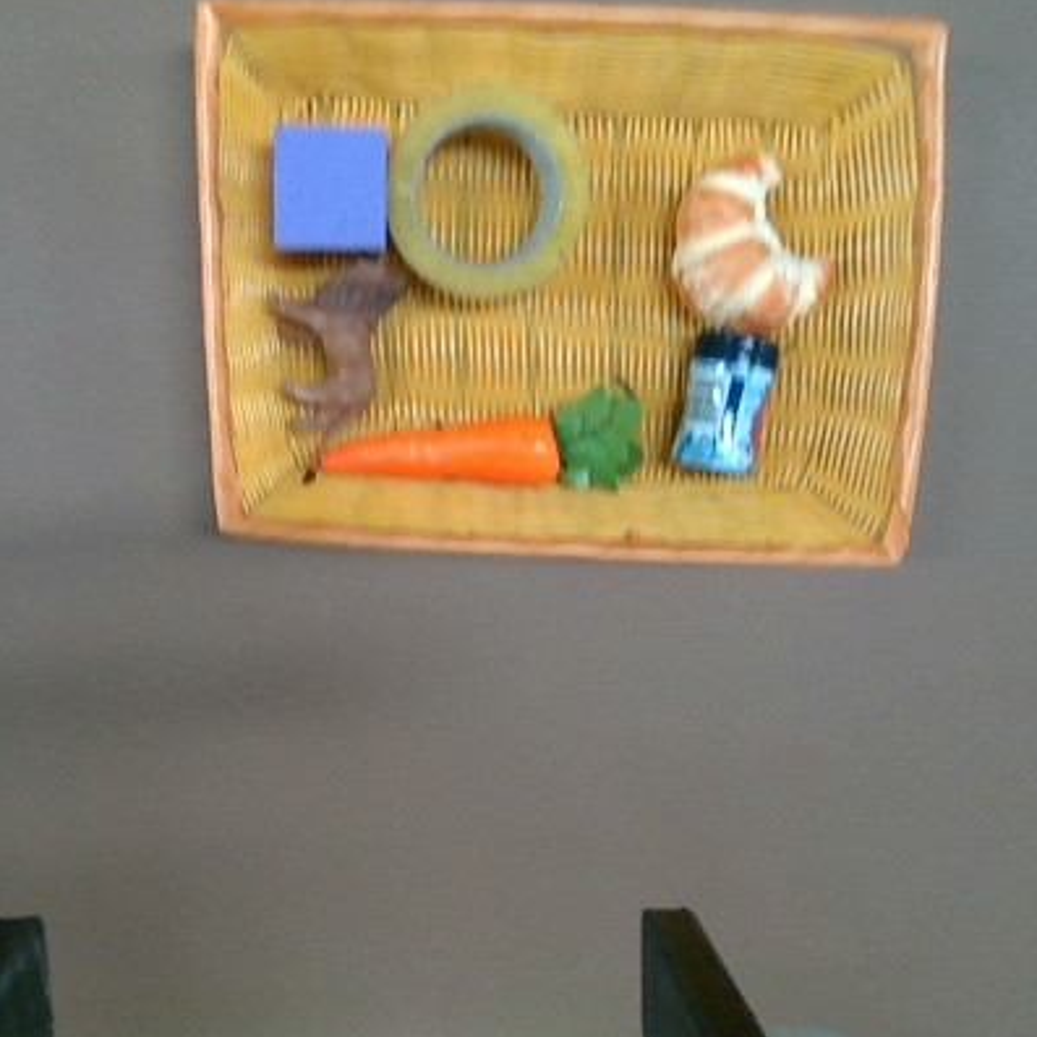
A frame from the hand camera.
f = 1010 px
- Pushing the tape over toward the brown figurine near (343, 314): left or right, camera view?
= left
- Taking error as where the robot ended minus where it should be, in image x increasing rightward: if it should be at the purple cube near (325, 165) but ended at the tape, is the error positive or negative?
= positive
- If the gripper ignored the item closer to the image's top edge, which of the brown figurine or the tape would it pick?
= the brown figurine
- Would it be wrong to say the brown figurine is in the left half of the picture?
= no
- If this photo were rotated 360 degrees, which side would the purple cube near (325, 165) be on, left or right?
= left
